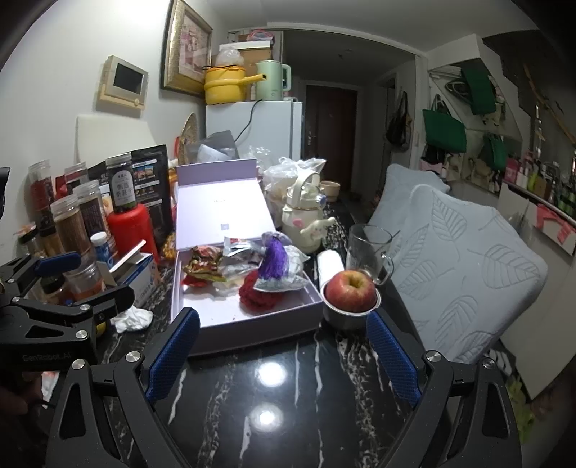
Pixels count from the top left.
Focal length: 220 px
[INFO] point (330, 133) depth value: 349.4 centimeters
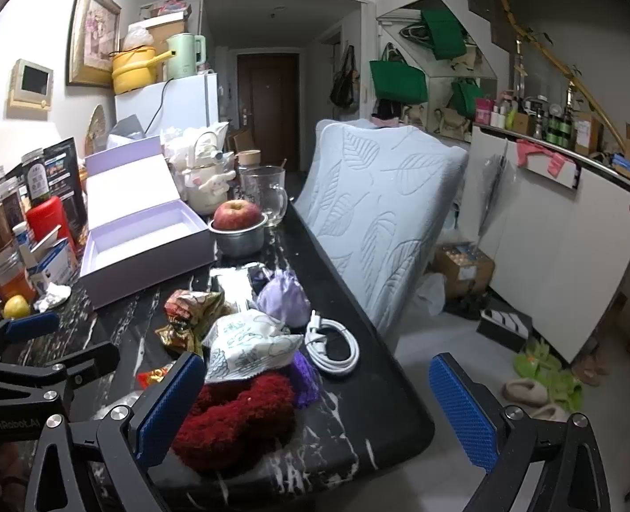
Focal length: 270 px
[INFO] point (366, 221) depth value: 53.4 centimeters
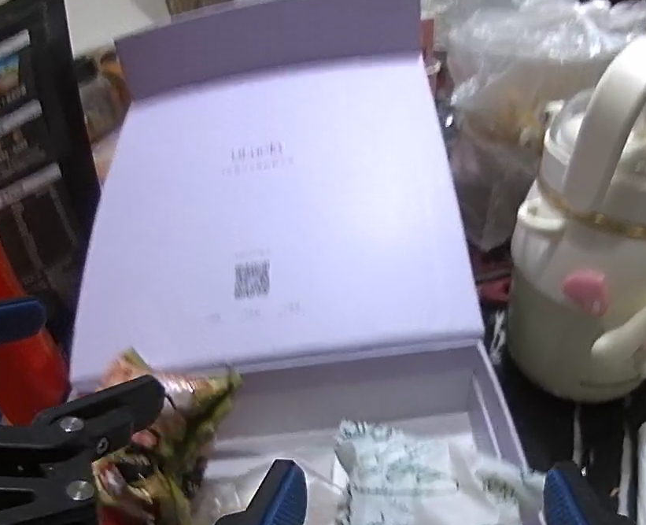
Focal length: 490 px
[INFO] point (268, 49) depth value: 33.0 centimeters
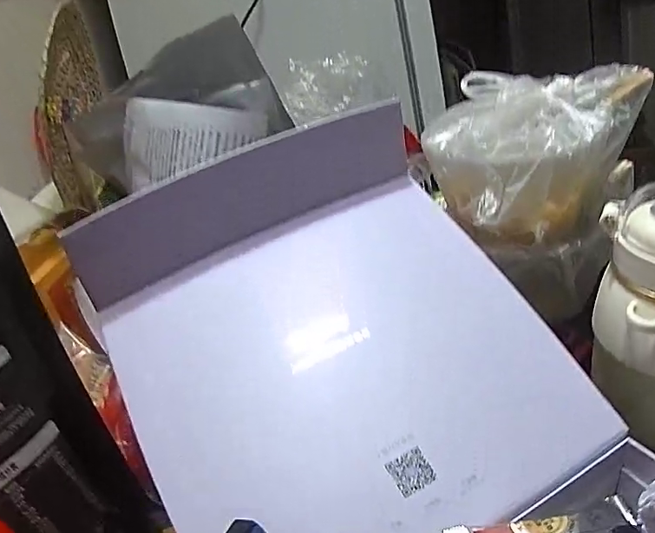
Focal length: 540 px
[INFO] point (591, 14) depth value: 246.5 centimeters
